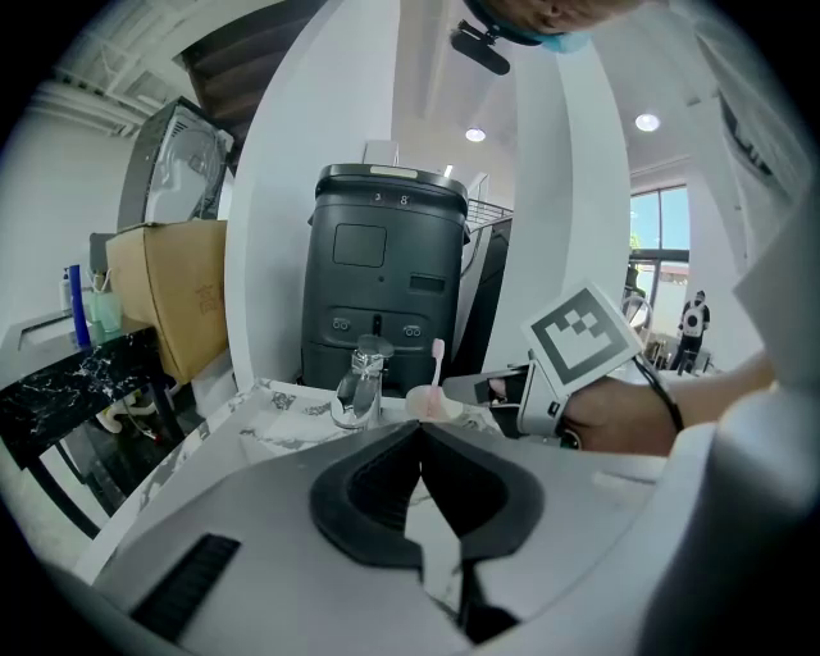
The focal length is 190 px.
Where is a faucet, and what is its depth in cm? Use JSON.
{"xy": [365, 397], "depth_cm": 18.6}
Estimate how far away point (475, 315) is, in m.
0.872
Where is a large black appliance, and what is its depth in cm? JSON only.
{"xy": [388, 236], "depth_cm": 54.9}
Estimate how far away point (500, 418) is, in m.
0.195
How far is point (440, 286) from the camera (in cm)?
61.8
